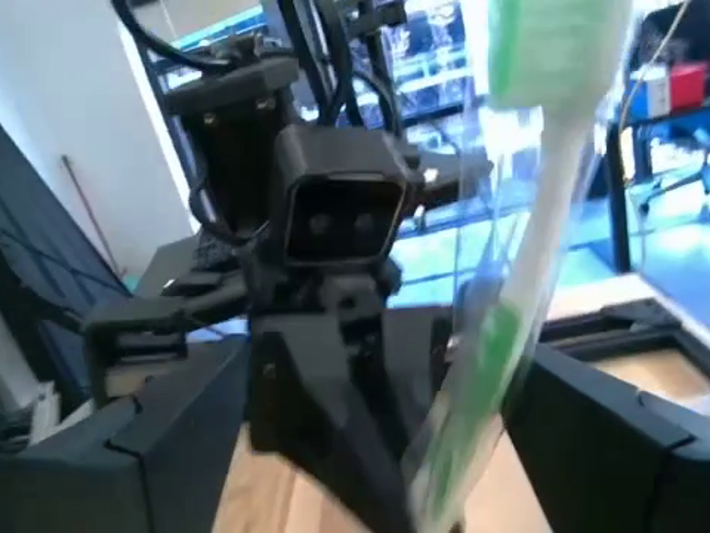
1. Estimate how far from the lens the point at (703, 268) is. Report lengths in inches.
89.7 inches
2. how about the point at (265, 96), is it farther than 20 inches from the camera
no
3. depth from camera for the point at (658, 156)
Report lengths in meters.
3.198 meters
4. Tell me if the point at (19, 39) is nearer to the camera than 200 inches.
yes
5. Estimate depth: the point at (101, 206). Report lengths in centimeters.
344.1 centimeters
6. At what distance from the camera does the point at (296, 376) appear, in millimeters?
156 millimeters
